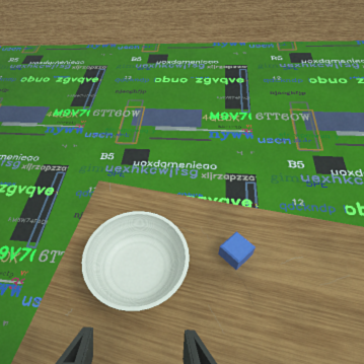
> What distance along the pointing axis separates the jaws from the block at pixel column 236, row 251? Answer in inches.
About 4.5 in, forward only.
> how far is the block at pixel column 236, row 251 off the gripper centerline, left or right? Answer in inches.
3.2 in to the right, more or less.
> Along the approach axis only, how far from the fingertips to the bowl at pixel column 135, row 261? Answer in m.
0.130 m in the pointing direction.
